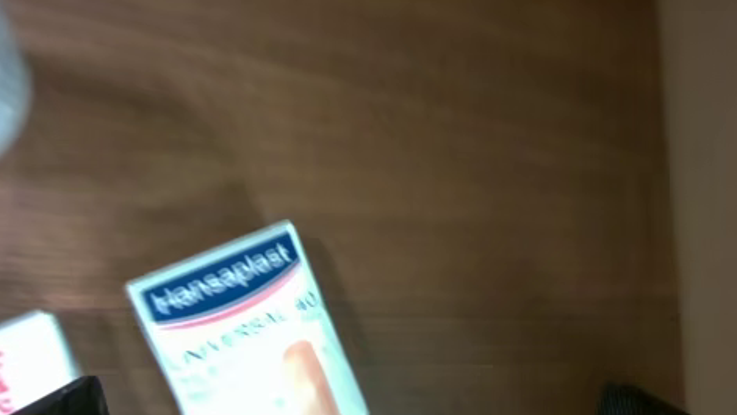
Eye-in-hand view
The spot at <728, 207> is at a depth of 438 mm.
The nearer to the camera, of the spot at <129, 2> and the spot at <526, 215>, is the spot at <129, 2>.
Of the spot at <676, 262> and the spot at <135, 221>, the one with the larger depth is the spot at <676, 262>.
